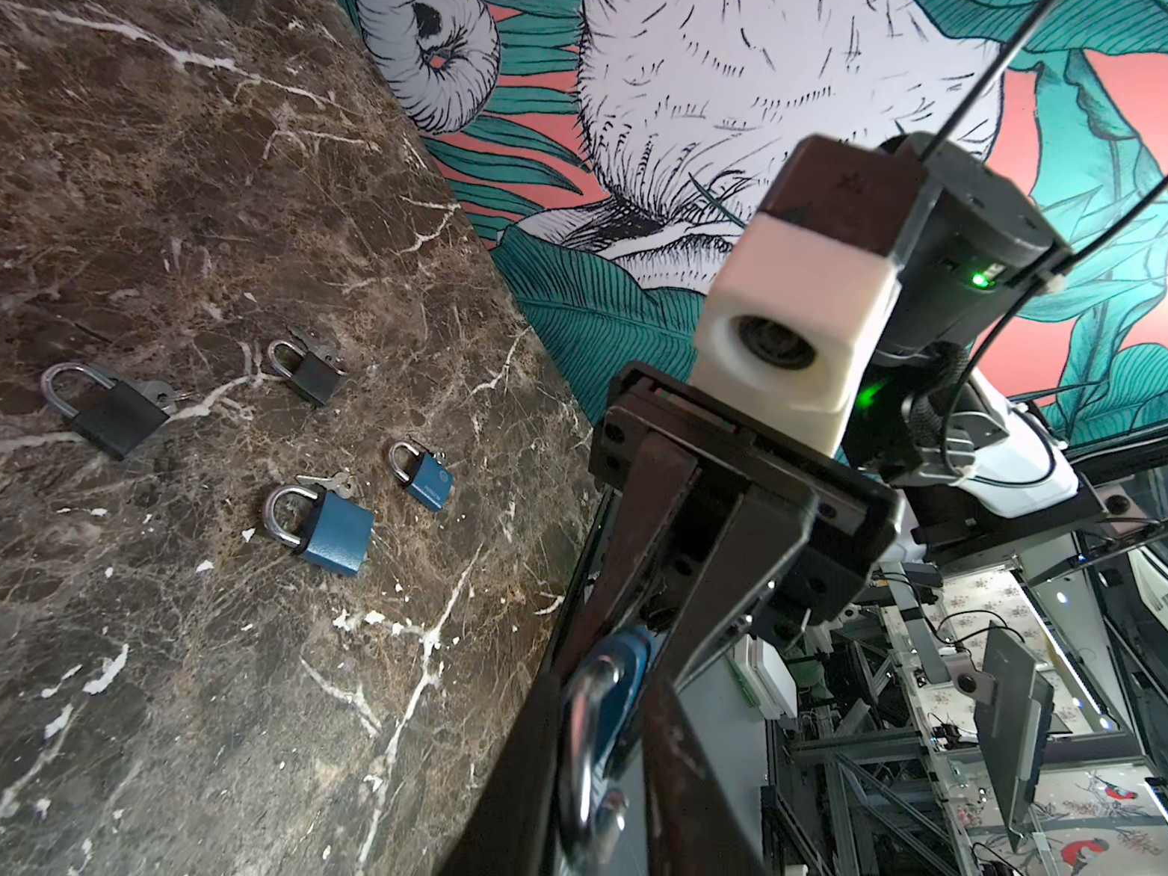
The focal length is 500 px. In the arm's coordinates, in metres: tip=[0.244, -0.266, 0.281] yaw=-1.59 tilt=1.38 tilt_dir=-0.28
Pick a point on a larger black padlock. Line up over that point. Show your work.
Larger black padlock: at (117, 413)
Going straight down, the gripper lands at: (57, 840)
Offset right in the picture ~ -0.077 m, after correcting for the viewing angle (in raw pixels, the point is right of the landing spot)
Offset up in the picture ~ 0.159 m
Picture right, in the arm's axes = (cos(yaw), sin(yaw)) = (cos(-1.59), sin(-1.59)) = (-0.019, -1.000)
Picture up, in the arm's axes = (-sin(yaw), cos(yaw)) = (1.000, -0.019)
Move = offset right * picture right + offset up * picture up = -0.077 * (-0.019, -1.000) + 0.159 * (1.000, -0.019) = (0.160, 0.074) m
Goal = tip + move = (0.244, -0.266) + (0.160, 0.074) = (0.404, -0.192) m
Distance to move = sqrt(0.160**2 + 0.074**2) = 0.176 m
Already lined up (within 0.02 m)? 0.176 >= 0.02, so no
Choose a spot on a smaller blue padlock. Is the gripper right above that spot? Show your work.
Smaller blue padlock: at (424, 482)
Going straight down, the gripper lands at: (57, 840)
Offset right in the picture ~ 0.109 m
Offset up in the picture ~ 0.231 m
Picture right, in the arm's axes = (cos(yaw), sin(yaw)) = (cos(-1.59), sin(-1.59)) = (-0.019, -1.000)
Picture up, in the arm's axes = (-sin(yaw), cos(yaw)) = (1.000, -0.019)
Move = offset right * picture right + offset up * picture up = 0.109 * (-0.019, -1.000) + 0.231 * (1.000, -0.019) = (0.229, -0.113) m
Goal = tip + move = (0.244, -0.266) + (0.229, -0.113) = (0.473, -0.379) m
Distance to move = sqrt(0.229**2 + (-0.113)**2) = 0.255 m
Lined up (within 0.02 m)? 0.255 >= 0.02, so no
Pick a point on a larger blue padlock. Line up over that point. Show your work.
Larger blue padlock: at (326, 531)
Going straight down, the gripper lands at: (57, 840)
Offset right in the picture ~ 0.047 m
Offset up in the picture ~ 0.154 m
Picture right, in the arm's axes = (cos(yaw), sin(yaw)) = (cos(-1.59), sin(-1.59)) = (-0.019, -1.000)
Picture up, in the arm's axes = (-sin(yaw), cos(yaw)) = (1.000, -0.019)
Move = offset right * picture right + offset up * picture up = 0.047 * (-0.019, -1.000) + 0.154 * (1.000, -0.019) = (0.153, -0.050) m
Goal = tip + move = (0.244, -0.266) + (0.153, -0.050) = (0.397, -0.316) m
Distance to move = sqrt(0.153**2 + (-0.050)**2) = 0.161 m
Already lined up (within 0.02 m)? 0.161 >= 0.02, so no
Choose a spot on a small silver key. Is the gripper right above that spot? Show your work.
Small silver key: at (334, 484)
Going straight down, the gripper lands at: (57, 840)
Offset right in the picture ~ 0.046 m
Offset up in the picture ~ 0.196 m
Picture right, in the arm's axes = (cos(yaw), sin(yaw)) = (cos(-1.59), sin(-1.59)) = (-0.019, -1.000)
Picture up, in the arm's axes = (-sin(yaw), cos(yaw)) = (1.000, -0.019)
Move = offset right * picture right + offset up * picture up = 0.046 * (-0.019, -1.000) + 0.196 * (1.000, -0.019) = (0.195, -0.050) m
Goal = tip + move = (0.244, -0.266) + (0.195, -0.050) = (0.439, -0.316) m
Distance to move = sqrt(0.195**2 + (-0.050)**2) = 0.201 m
Lined up (within 0.02 m)? 0.201 >= 0.02, so no
